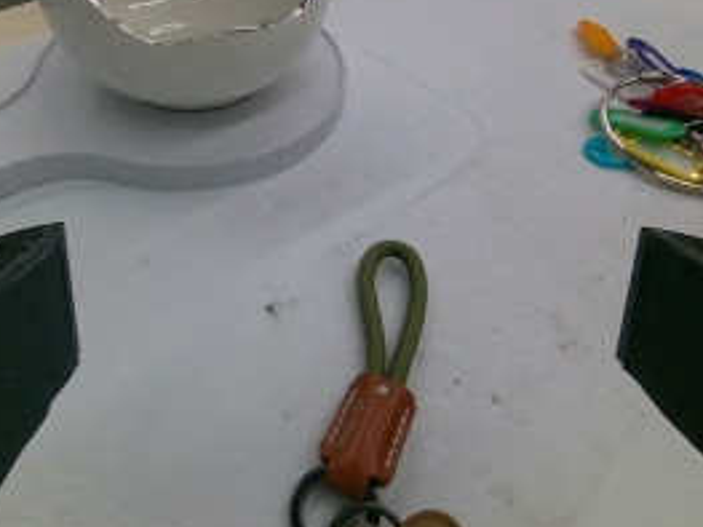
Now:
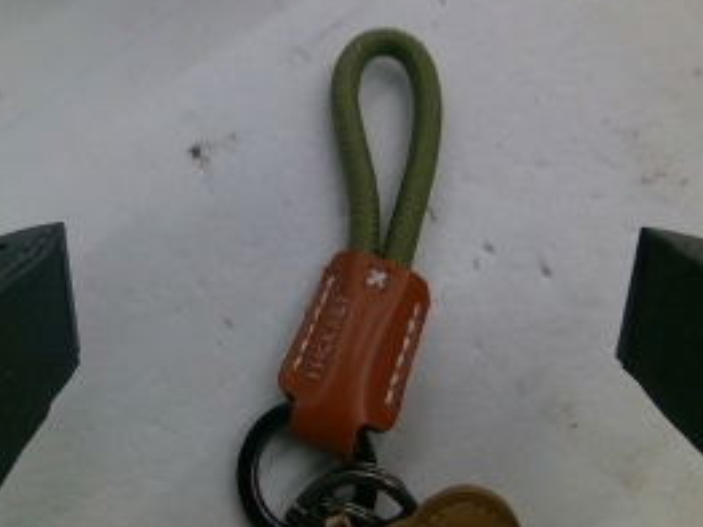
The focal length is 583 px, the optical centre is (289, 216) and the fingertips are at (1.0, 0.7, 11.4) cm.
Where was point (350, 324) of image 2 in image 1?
[365, 416]
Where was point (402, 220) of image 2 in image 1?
[400, 357]
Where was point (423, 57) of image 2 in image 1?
[416, 259]
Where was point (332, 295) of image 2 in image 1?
[354, 399]
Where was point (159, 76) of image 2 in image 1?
[248, 260]
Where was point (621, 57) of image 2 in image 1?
[548, 266]
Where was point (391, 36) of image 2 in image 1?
[396, 244]
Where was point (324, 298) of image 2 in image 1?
[349, 402]
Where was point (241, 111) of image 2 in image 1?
[300, 285]
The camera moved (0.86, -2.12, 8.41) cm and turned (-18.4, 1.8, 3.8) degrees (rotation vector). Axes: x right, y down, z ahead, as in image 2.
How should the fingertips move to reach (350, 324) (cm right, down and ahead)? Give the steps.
Same point in image 1: (365, 416)
Lens distortion: small
With the camera's turn undone = (365, 416) rotated by (18.4, -1.8, -3.8) degrees = (349, 217)
Parallax in y = 217 - 324 = -107 px
Pixels from centre = 217 - 216 = 1 px
Depth = (focal length · move down - pixels from centre · move ahead) / parallax = (583 · (-2.12) - 1 · 8.41) / (-107) = (-1235.96 - 8.41) / (-107) = -1244.37 / (-107) = 11.6 cm
Right of the camera = (x - centre x) · depth / focal length = (350 - 289) · 11.6 / 583 = 1.2 cm
Down from the camera = (y - centre y) · depth / focal length = (324 - 216) · 11.6 / 583 = 2.1 cm
Offset = (right, down, depth) - fingertips = (1.2, 2.1, 11.6) - (1.0, 0.7, 11.4) = (0.2, 1.4, 0.2) cm
Between the fingers? maybe
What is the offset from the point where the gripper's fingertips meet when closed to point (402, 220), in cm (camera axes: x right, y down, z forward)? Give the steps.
Same point in image 1: (400, 357)
Lens distortion: small
With the camera's turn undone = (400, 357) rotated by (18.4, -1.8, -3.8) degrees = (381, 160)
Parallax in y = 160 - 220 = -60 px
Pixels from centre = 160 - 216 = -56 px
Depth = (focal length · move down - pixels from centre · move ahead) / parallax = (583 · (-2.12) - (-56) · 8.41) / (-60) = (-1235.96 - (-470.96)) / (-60) = -765 / (-60) = 12.8 cm
Right of the camera = (x - centre x) · depth / focal length = (402 - 289) · 12.8 / 583 = 2.5 cm
Down from the camera = (y - centre y) · depth / focal length = (220 - 216) · 12.8 / 583 = 0.1 cm
Offset = (right, down, depth) - fingertips = (2.5, 0.1, 12.8) - (1.0, 0.7, 11.4) = (1.5, -0.6, 1.4) cm
Between the fingers? no
